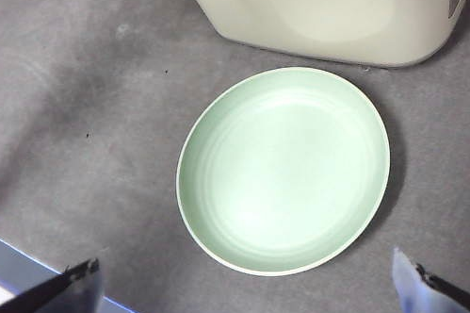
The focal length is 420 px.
Find the true width of the plate. Report lengths in inches.
Roughly 7.7 inches
i need the depth for the plate
Report lengths in inches.
Roughly 15.7 inches
